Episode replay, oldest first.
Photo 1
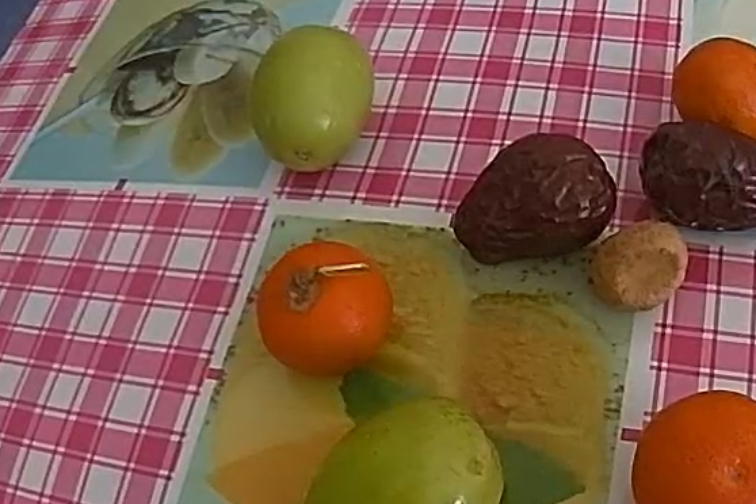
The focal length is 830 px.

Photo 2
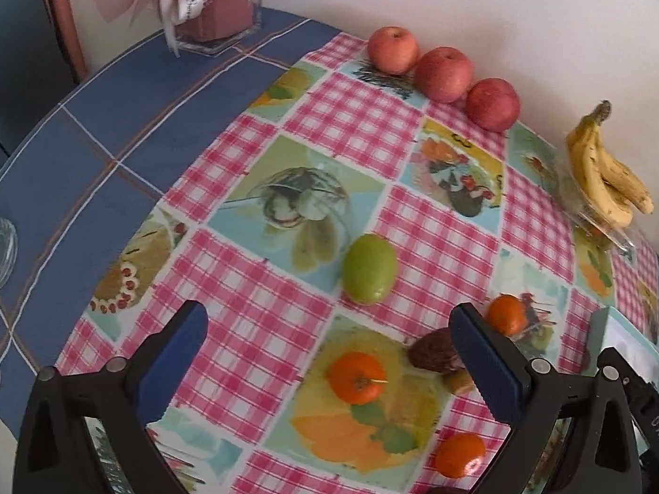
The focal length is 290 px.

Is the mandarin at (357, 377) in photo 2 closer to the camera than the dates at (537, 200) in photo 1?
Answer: Yes.
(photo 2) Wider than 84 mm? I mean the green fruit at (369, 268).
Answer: No.
